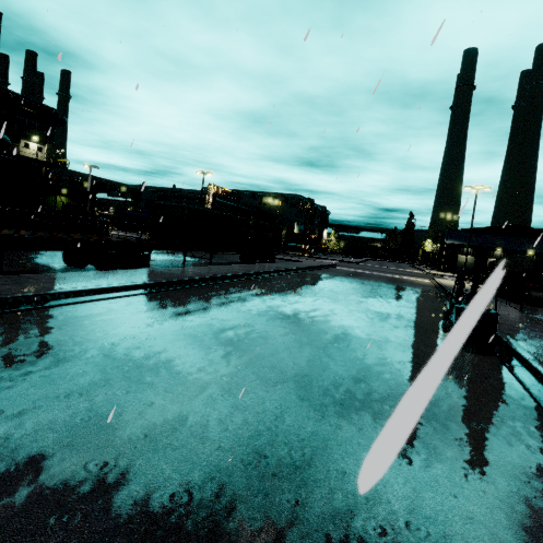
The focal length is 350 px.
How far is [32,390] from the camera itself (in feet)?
15.4

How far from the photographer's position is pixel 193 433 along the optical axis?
417 cm

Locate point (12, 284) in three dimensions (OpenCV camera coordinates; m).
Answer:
(-6.98, 0.35, 9.61)

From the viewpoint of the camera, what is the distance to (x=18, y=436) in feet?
12.3

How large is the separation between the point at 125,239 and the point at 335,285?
12.3 metres

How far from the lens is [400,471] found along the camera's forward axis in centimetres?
390

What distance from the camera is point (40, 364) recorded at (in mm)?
5522

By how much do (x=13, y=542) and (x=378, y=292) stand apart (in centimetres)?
2023

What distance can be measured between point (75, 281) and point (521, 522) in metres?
11.8

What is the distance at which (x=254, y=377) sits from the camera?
6.00 metres

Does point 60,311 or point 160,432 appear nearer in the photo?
point 160,432

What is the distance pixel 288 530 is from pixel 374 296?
54.6ft

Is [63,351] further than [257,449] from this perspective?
Yes

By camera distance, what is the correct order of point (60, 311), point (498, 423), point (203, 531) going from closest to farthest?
point (203, 531)
point (498, 423)
point (60, 311)

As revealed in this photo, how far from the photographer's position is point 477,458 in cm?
434

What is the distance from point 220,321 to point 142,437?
5479 millimetres

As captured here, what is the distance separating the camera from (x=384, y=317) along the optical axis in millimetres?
12998

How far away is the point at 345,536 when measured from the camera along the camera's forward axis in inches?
116

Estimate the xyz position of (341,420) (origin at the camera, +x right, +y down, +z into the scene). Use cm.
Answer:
(97, 205, 489)

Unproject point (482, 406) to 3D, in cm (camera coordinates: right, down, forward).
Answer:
(356, 229, 590)

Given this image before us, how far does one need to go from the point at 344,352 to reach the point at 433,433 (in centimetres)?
328

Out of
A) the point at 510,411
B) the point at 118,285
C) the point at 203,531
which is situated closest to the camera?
the point at 203,531

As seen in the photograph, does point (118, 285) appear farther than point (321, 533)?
Yes
